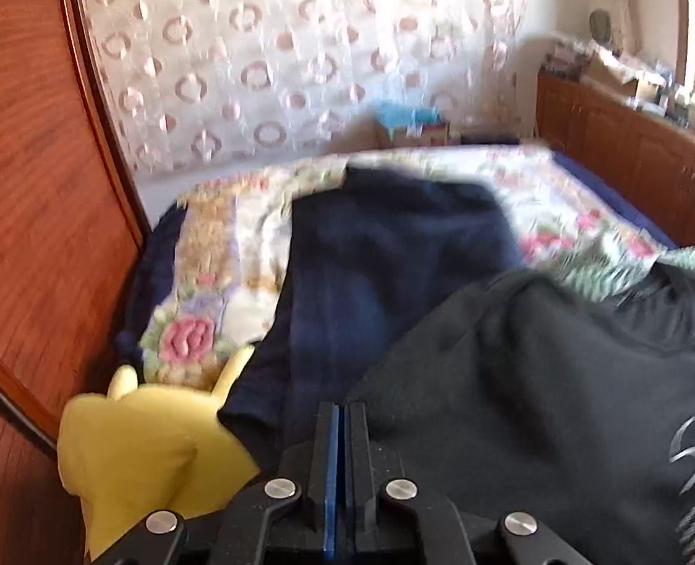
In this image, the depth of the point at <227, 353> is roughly 57.1 centimetres.
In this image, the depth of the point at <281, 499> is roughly 6.9 centimetres.
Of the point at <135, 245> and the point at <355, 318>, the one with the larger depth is the point at <135, 245>.
